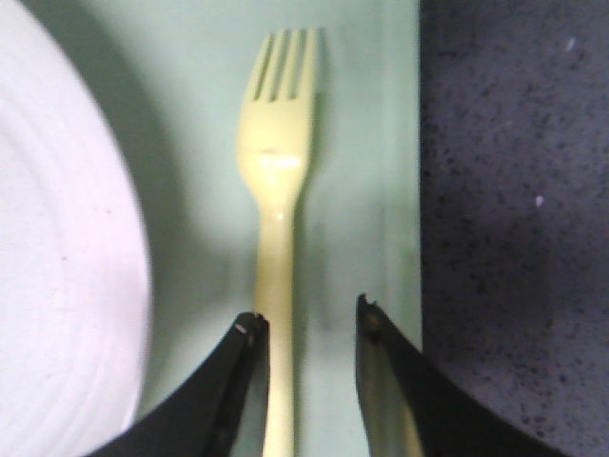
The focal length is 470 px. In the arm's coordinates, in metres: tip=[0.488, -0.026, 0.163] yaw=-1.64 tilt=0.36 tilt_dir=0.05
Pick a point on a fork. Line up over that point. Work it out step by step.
Fork: at (276, 121)
Where the gripper would land: (318, 308)
Gap right in the image ≈ -0.012 m
Gap up in the image ≈ 0.063 m
Image right, in the arm's axes = (cos(yaw), sin(yaw)) = (cos(-1.64), sin(-1.64)) = (-0.069, -0.998)
Image up, in the arm's axes = (-sin(yaw), cos(yaw)) = (0.998, -0.069)
Move = gap right * image right + gap up * image up = -0.012 * (-0.069, -0.998) + 0.063 * (0.998, -0.069) = (0.064, 0.008) m
Goal = tip + move = (0.488, -0.026) + (0.064, 0.008) = (0.552, -0.018) m
Length of the move = sqrt(0.064^2 + 0.008^2) = 0.064 m
Lined up before the move (within 0.02 m)? 0.064 >= 0.02, so no
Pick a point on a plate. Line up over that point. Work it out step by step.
Plate: at (74, 285)
Where the gripper would land: (318, 308)
Gap right in the image ≈ -0.083 m
Gap up in the image ≈ 0.011 m
Image right, in the arm's axes = (cos(yaw), sin(yaw)) = (cos(-1.64), sin(-1.64)) = (-0.069, -0.998)
Image up, in the arm's axes = (-sin(yaw), cos(yaw)) = (0.998, -0.069)
Move = gap right * image right + gap up * image up = -0.083 * (-0.069, -0.998) + 0.011 * (0.998, -0.069) = (0.017, 0.082) m
Goal = tip + move = (0.488, -0.026) + (0.017, 0.082) = (0.505, 0.056) m
Length of the move = sqrt(0.017^2 + 0.082^2) = 0.084 m
Lined up before the move (within 0.02 m)? 0.084 >= 0.02, so no
